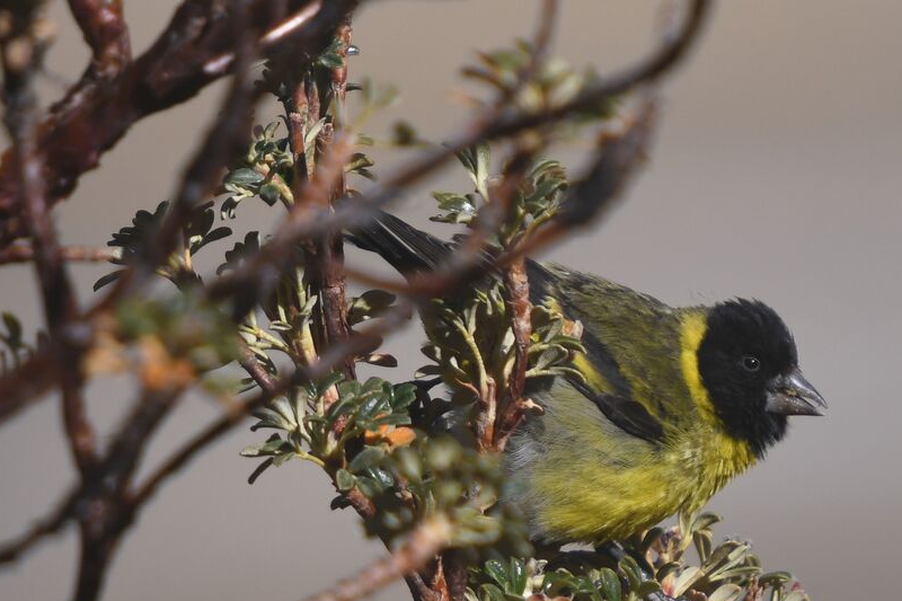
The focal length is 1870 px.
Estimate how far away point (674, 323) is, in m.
0.507
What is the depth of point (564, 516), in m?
0.424
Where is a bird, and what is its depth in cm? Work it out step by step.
Position in the image: (634, 397)
Edge pixels: (346, 235), (769, 445)
Apparent size = √((769 − 346)² + (445 − 235)²) = 472 px
True size ≈ 11.7 cm
Depth = focal length × true size ÷ apparent size = 1870 × 11.7 ÷ 472 = 46.4 cm
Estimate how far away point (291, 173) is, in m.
0.311
